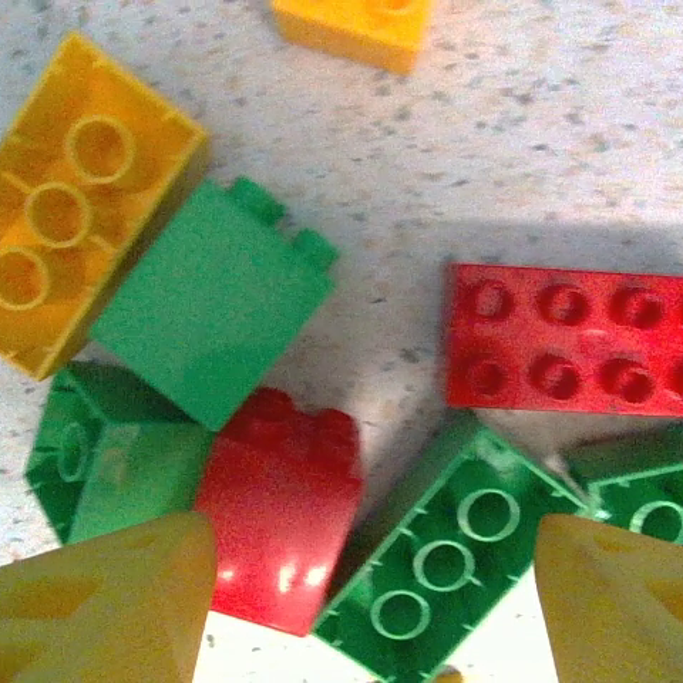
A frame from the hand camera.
Input: In the photo, is the small red brick at (x=283, y=505) right or left of the green brick at (x=444, y=555)?
Output: Left
Input: Is the small red brick at (x=283, y=505) narrow enough for the jaws at an opening of 0.02 m? Reply YES or NO.
Output: NO
